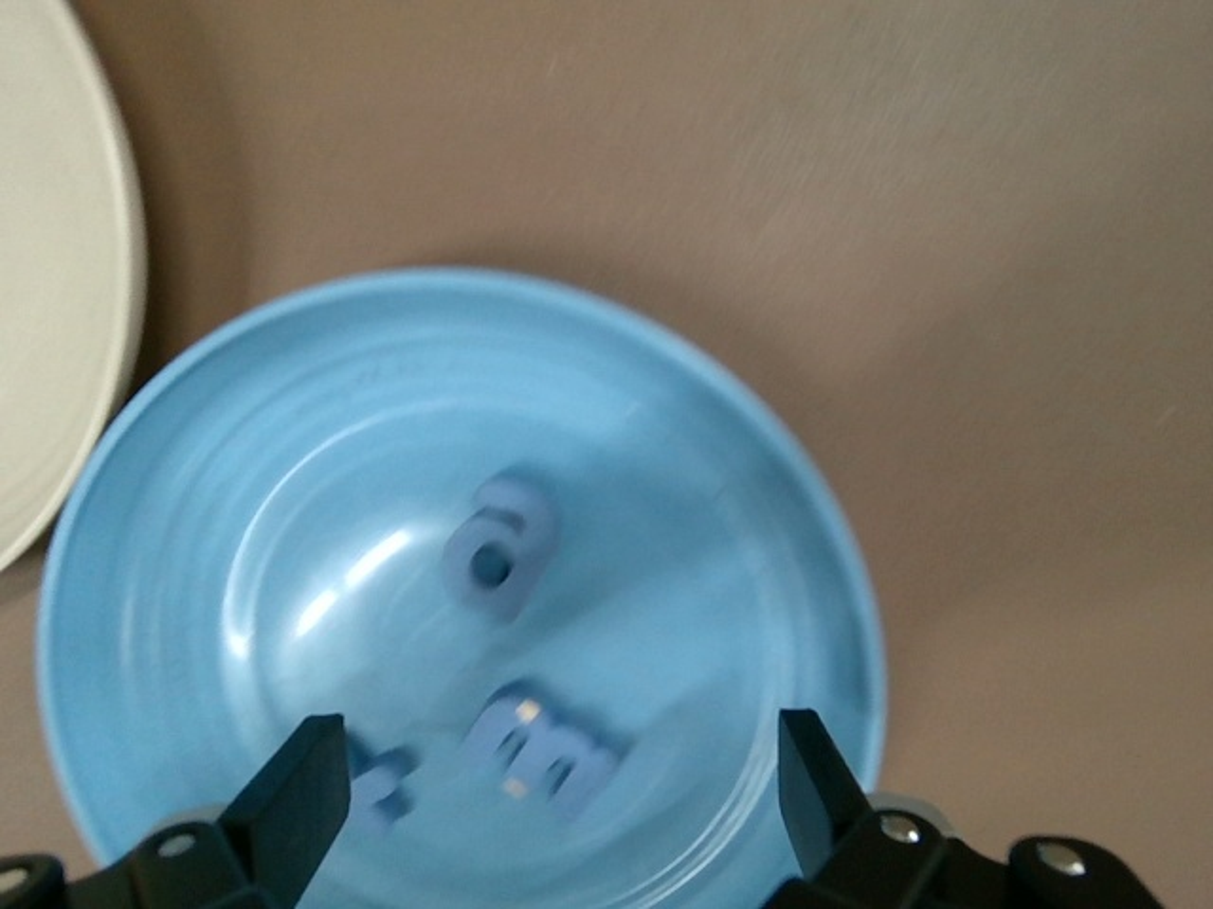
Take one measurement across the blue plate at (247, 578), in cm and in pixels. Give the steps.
Physical span ≈ 19.1 cm
Edge pixels: (46, 588), (869, 588)
Span in the image = 869 - 46 = 823 px
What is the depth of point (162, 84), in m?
0.180
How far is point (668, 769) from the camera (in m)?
0.194
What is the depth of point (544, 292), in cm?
15.4
